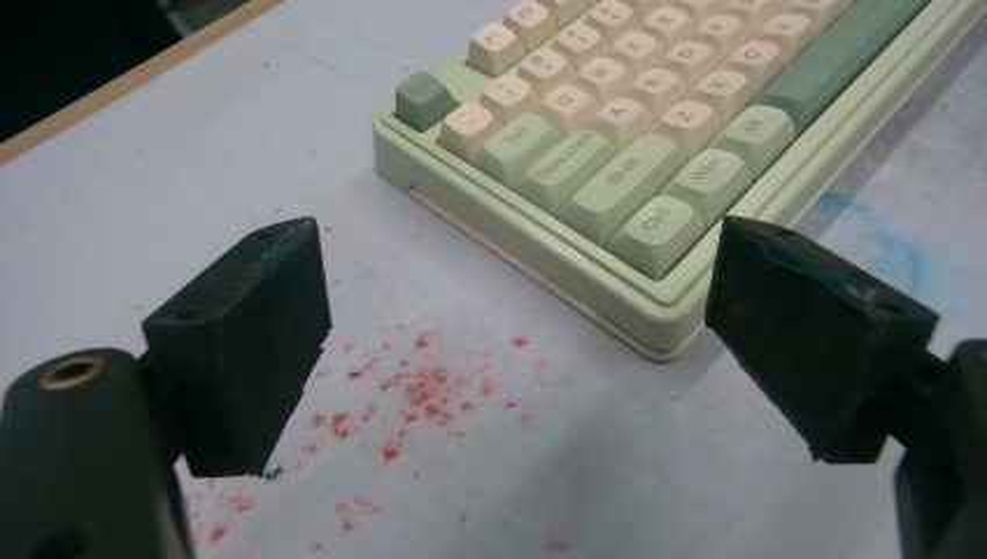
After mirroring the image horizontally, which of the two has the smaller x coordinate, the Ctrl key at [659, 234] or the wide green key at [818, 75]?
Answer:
the wide green key
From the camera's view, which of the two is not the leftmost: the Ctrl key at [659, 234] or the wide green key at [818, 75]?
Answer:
the wide green key
